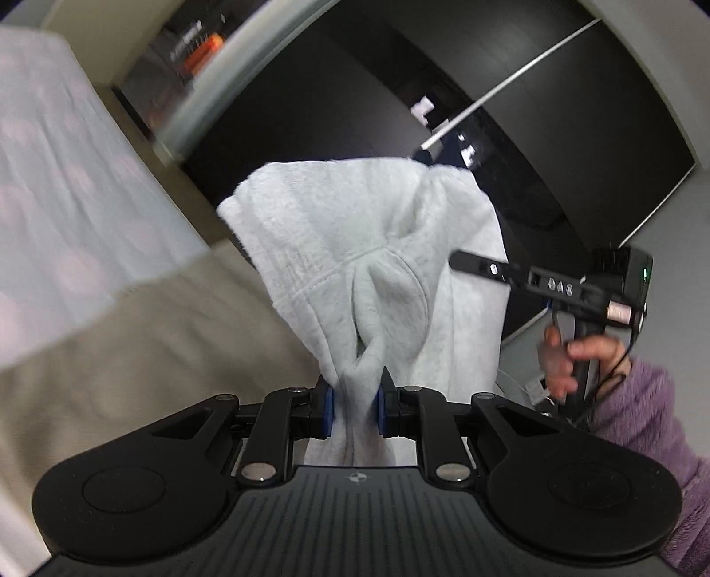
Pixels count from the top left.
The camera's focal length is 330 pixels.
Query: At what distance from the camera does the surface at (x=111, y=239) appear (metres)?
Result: 0.367
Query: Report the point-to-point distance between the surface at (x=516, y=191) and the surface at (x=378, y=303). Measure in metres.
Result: 1.308
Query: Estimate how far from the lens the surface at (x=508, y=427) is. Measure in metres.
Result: 0.073
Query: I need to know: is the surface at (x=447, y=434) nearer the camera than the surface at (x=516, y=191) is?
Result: Yes
